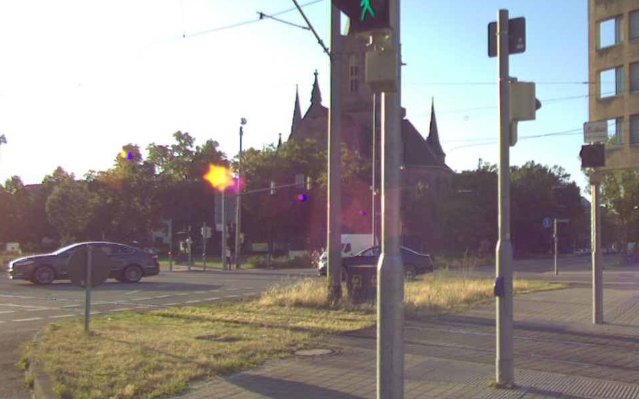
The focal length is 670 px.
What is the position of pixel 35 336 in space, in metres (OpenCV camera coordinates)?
(-4.06, 1.96, 10.49)

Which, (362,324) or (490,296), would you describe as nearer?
(362,324)

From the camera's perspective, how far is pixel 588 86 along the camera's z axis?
151 ft

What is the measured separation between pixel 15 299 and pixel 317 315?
10.1 metres

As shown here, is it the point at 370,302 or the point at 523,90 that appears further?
the point at 370,302

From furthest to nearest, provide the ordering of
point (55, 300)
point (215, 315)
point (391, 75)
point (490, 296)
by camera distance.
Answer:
point (55, 300) → point (490, 296) → point (215, 315) → point (391, 75)

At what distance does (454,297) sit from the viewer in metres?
14.2

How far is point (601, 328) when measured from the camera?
9786mm

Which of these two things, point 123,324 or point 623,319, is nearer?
point 623,319

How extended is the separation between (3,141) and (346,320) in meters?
70.4

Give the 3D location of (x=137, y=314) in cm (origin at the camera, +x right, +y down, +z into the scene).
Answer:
(-355, 225, 1409)

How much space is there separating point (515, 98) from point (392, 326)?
5.33 metres

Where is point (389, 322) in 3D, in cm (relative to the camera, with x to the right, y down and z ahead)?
(125, 210, 1161)

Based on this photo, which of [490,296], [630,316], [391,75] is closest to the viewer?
[391,75]

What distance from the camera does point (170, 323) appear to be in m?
11.7

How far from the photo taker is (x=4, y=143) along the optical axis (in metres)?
73.8

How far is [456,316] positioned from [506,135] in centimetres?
644

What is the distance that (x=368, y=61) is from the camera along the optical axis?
388cm

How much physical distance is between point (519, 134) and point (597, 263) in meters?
42.6

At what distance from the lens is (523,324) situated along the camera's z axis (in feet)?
34.2

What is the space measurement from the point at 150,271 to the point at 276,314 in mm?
13647

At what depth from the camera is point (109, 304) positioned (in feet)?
55.3

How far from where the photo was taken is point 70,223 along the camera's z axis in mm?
58343
